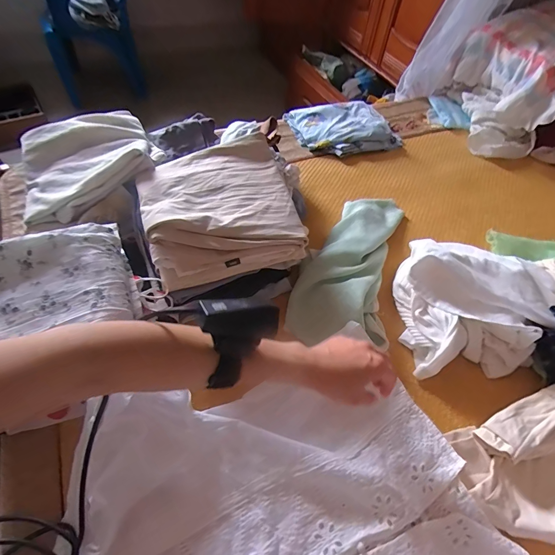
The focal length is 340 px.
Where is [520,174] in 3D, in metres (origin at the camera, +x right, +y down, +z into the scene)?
(0.603, -0.256, 0.855)

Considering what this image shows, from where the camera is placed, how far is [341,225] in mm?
662

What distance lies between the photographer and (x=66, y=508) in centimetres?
37.0

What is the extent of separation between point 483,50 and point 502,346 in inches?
32.94

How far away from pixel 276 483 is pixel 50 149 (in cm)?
67.6

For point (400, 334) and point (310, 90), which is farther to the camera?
point (310, 90)

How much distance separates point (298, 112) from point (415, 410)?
77.7cm

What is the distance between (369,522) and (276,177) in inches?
19.10

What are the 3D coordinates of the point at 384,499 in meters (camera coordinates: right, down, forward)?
(0.123, 0.257, 0.399)

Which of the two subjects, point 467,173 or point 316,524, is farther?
point 467,173

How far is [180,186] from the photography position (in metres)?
0.54

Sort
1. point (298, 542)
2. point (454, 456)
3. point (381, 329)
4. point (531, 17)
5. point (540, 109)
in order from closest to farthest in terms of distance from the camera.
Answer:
point (298, 542)
point (454, 456)
point (381, 329)
point (540, 109)
point (531, 17)

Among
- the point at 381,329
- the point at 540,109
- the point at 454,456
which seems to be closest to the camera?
the point at 454,456

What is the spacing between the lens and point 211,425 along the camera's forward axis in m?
0.41

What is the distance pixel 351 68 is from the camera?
5.060ft

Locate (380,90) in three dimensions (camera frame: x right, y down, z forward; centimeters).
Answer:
(43.7, -78.9, 145.8)

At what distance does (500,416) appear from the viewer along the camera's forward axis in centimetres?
45.7

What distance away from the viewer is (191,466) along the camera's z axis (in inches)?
15.92

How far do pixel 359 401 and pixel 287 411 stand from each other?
0.12 m

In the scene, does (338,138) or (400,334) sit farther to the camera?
(338,138)

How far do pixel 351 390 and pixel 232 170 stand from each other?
1.260ft

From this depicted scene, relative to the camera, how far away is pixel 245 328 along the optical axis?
29.7 cm

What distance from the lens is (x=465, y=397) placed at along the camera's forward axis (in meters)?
0.50
